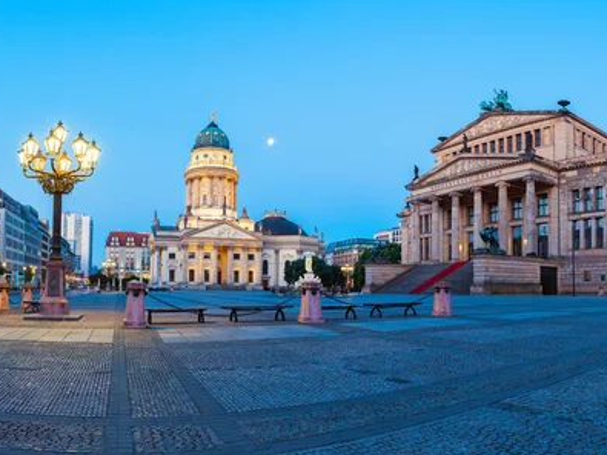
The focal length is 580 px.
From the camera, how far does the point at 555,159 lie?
6561cm

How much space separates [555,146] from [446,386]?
65564 millimetres

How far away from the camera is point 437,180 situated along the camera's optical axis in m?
73.7

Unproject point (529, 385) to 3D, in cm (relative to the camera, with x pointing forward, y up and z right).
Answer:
(791, -224, 320)

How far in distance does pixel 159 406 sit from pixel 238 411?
1030 mm

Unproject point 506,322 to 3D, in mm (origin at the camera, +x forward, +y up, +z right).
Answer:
(18881, -3191, 6838)

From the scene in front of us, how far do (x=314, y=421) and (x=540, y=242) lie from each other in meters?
68.0

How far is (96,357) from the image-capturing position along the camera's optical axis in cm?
1151

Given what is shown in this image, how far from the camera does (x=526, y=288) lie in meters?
56.4

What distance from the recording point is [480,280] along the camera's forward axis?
171ft

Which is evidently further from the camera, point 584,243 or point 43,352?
point 584,243

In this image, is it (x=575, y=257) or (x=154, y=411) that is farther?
(x=575, y=257)

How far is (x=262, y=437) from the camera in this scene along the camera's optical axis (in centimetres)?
568

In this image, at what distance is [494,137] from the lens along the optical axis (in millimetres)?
74100

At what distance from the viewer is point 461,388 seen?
778 centimetres

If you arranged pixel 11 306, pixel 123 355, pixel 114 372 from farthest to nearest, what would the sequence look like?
1. pixel 11 306
2. pixel 123 355
3. pixel 114 372

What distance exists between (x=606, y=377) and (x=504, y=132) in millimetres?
69577

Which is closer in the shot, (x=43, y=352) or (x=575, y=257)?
(x=43, y=352)

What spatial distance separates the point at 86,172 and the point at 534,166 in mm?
51093

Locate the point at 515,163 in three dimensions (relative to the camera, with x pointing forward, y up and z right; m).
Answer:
(62.25, 7.12, 23.60)

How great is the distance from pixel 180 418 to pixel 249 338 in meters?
8.12

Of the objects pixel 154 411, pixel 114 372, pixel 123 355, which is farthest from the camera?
pixel 123 355

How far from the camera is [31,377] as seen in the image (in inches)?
364
